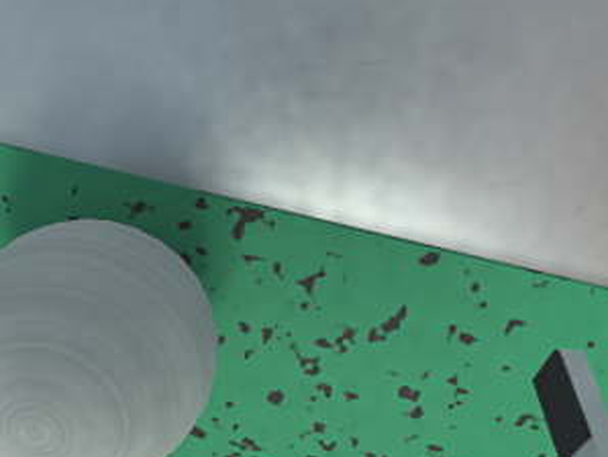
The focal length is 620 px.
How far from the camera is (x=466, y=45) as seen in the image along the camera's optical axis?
0.162m

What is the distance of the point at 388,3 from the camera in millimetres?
159

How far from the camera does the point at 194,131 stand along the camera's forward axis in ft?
0.557

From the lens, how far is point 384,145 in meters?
0.171

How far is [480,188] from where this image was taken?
17.5cm

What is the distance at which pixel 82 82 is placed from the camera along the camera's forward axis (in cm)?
16.5

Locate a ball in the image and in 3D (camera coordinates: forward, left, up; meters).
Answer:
(84, 353), at (0.122, 0.045, -0.026)
